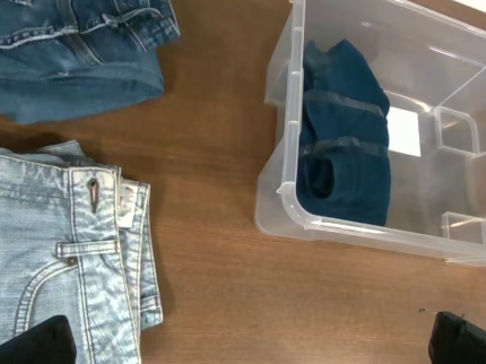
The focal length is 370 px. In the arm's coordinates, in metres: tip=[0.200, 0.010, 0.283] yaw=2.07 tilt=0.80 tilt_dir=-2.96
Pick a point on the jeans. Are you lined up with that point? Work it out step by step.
Jeans: at (44, 60)
Spot straight below the gripper: (163, 317)
Gap right in the picture: about -0.128 m
Gap up in the picture: about 0.226 m
Picture right, in the arm's axes = (cos(yaw), sin(yaw)) = (cos(2.07), sin(2.07)) = (-0.479, 0.878)
Picture up, in the arm's axes = (-sin(yaw), cos(yaw)) = (-0.878, -0.479)
Move = gap right * picture right + gap up * picture up = -0.128 * (-0.479, 0.878) + 0.226 * (-0.878, -0.479) = (-0.137, -0.221) m
Target = tip + move = (0.200, 0.010) + (-0.137, -0.221) = (0.063, -0.211) m
Length of the move = sqrt((-0.137)^2 + (-0.221)^2) = 0.260 m
Lined up (within 0.02 m)? 0.260 >= 0.02, so no
